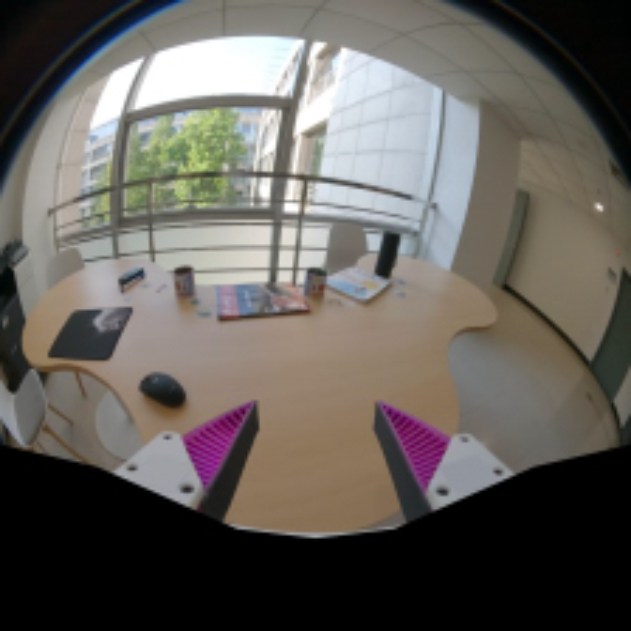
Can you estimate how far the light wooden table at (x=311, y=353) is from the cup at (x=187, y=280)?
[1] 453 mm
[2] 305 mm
[1] 453 mm

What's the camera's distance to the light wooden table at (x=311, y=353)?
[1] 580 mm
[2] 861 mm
[1] 580 mm

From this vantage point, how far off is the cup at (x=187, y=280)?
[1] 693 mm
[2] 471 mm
[1] 693 mm

